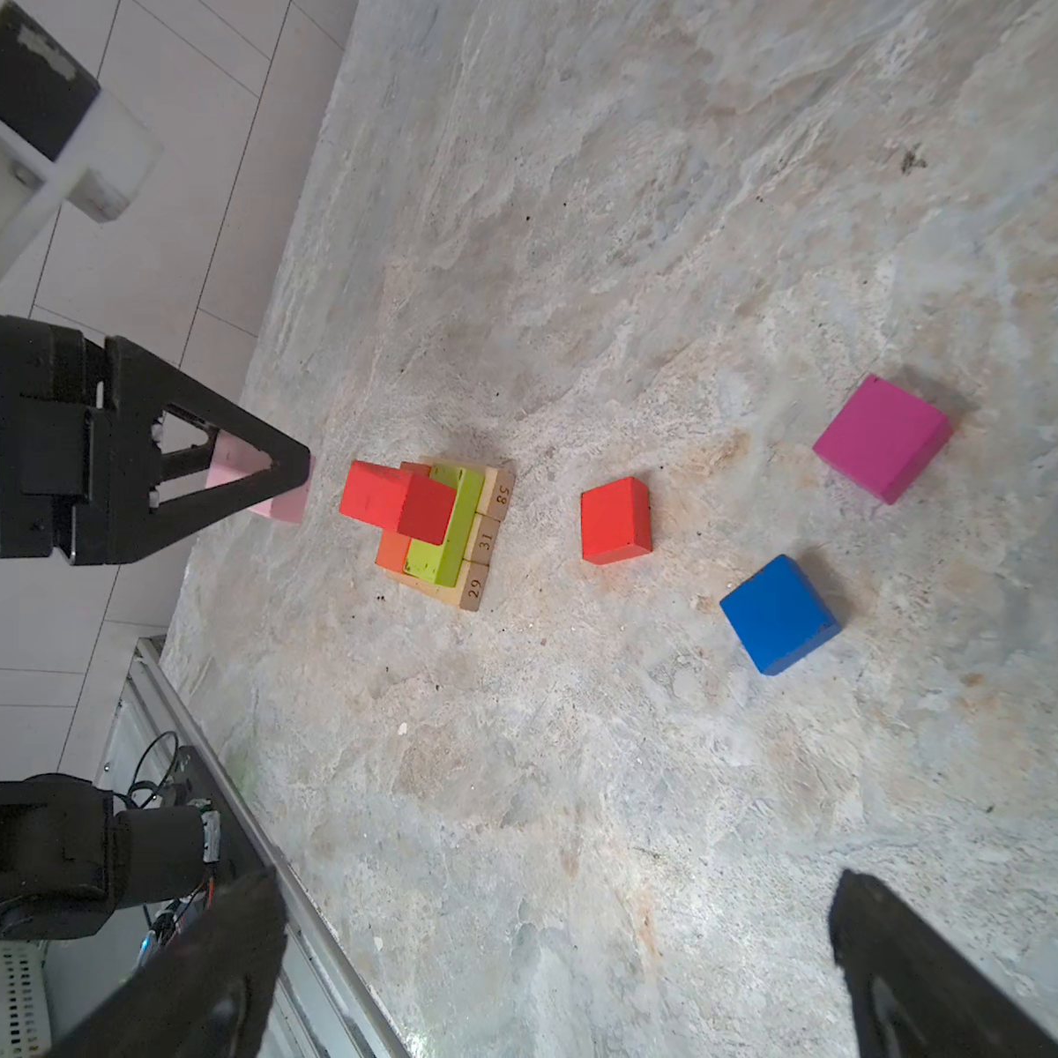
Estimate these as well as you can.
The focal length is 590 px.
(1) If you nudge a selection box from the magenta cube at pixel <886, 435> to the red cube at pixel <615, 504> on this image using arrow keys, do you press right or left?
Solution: Left
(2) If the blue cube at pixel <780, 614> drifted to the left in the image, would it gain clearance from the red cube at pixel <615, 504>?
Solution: No
